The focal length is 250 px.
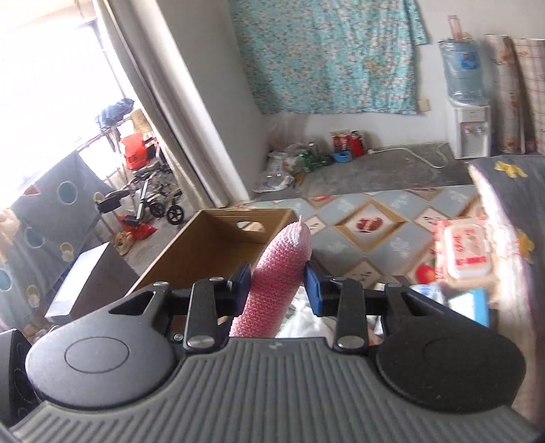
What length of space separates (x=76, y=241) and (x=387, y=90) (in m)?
2.914

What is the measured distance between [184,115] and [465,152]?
1896mm

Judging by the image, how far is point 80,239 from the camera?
6.293 ft

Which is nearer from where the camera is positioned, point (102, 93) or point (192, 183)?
point (192, 183)

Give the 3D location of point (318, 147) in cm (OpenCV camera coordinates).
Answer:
(33.7, -48.2, 201.0)

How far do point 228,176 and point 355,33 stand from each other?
136.1 cm

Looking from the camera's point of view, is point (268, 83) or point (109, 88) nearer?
point (268, 83)

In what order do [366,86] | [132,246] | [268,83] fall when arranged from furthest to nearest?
1. [132,246]
2. [268,83]
3. [366,86]

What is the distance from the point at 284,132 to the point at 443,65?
1.324m

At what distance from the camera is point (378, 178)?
1.517 m

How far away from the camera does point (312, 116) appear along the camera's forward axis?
74.03 inches

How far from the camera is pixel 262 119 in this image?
2035 mm

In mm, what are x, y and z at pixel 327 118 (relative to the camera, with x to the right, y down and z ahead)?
(385, -679, 1837)

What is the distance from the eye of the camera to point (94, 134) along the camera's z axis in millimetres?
2123

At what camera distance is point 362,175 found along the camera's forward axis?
1.609m

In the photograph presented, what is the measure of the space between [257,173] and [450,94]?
59.48 inches

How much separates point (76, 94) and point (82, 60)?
465mm

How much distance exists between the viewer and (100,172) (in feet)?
7.209

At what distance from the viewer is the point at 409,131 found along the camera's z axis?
1617 millimetres

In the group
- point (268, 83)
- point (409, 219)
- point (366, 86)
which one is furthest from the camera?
point (268, 83)

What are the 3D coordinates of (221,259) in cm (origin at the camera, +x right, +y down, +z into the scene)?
(-14.6, 13.7, 65.7)

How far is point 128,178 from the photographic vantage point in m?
2.247
